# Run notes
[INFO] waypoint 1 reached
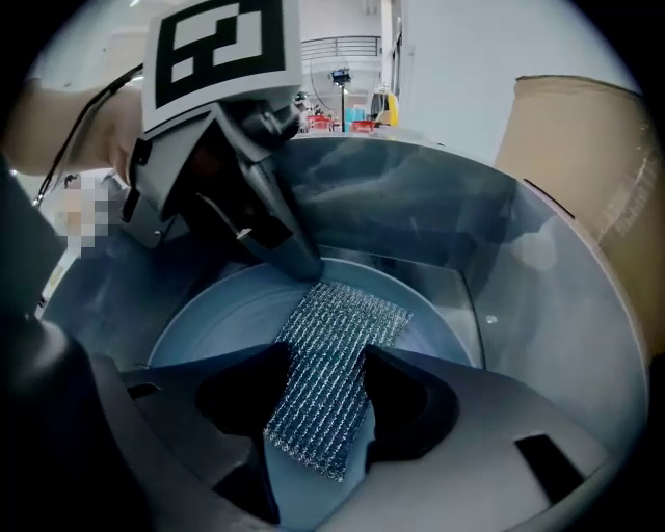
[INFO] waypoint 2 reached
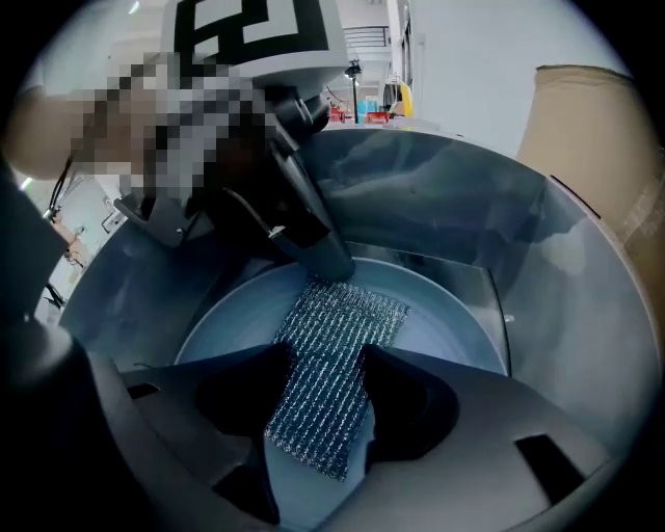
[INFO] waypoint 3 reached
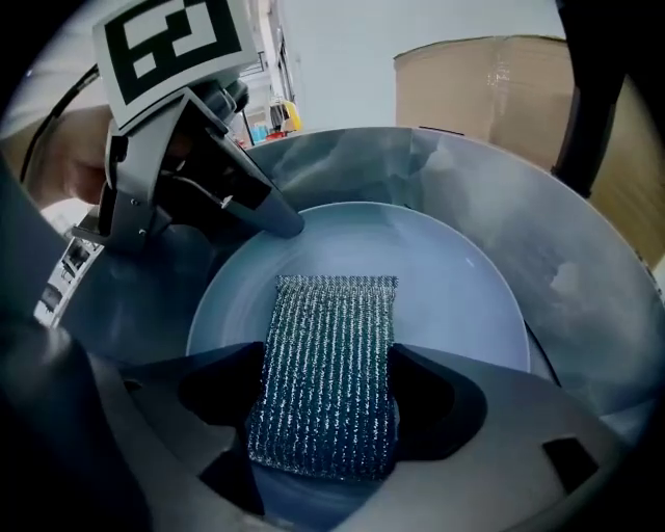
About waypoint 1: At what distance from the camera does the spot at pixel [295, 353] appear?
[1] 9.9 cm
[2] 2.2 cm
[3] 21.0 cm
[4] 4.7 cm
1
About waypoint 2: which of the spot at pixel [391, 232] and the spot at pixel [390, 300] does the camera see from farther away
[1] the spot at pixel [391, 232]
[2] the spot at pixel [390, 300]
1
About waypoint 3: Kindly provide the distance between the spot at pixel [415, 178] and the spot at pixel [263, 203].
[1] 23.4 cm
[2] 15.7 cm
1
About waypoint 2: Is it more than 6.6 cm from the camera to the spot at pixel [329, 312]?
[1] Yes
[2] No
1
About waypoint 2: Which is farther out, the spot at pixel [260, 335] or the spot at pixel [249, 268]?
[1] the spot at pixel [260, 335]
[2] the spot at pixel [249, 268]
2
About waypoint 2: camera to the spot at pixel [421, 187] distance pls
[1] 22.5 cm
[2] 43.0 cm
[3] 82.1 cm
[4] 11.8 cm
4
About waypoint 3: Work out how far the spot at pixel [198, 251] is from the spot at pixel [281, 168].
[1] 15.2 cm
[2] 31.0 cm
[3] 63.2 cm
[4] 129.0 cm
1
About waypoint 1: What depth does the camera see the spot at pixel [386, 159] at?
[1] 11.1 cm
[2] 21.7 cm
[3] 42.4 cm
1
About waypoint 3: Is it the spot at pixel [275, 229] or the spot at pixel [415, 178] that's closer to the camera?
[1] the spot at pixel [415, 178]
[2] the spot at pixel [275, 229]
2
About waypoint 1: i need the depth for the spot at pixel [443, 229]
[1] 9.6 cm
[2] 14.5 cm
2
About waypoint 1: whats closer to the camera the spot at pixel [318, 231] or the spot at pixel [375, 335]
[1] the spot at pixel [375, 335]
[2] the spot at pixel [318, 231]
1
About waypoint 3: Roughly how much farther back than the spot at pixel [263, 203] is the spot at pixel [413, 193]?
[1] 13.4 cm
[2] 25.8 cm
1
